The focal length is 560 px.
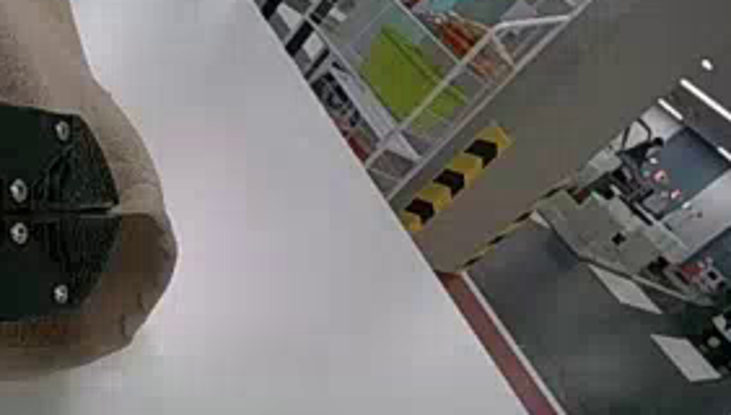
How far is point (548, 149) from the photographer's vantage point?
2.691 meters

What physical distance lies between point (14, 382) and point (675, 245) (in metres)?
9.455

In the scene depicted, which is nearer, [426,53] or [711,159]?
[426,53]

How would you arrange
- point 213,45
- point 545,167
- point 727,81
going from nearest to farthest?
point 213,45 → point 545,167 → point 727,81

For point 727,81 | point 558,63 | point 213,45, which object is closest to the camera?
point 213,45

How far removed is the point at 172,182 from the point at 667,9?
2.413 metres

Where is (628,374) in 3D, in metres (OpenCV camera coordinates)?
(1.931, 1.240, 4.369)

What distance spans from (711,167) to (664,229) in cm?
102.6

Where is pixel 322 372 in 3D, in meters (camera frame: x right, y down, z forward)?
(-0.031, 0.116, 0.395)

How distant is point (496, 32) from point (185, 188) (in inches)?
58.18

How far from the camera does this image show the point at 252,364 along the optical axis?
0.350 metres

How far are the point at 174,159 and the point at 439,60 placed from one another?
5.109 ft

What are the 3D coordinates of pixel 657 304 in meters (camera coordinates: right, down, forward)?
(3.711, 1.249, 7.610)

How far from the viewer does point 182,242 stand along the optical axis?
15.26 inches

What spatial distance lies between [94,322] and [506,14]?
2.531m

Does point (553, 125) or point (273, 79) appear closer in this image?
point (273, 79)

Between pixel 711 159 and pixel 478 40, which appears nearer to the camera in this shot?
pixel 478 40

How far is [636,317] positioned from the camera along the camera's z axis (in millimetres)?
6111

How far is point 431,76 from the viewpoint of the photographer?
1840 millimetres

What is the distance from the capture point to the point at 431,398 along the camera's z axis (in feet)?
1.561

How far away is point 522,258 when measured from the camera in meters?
4.648

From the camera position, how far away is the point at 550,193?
3.090 meters

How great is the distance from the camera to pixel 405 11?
1901 millimetres
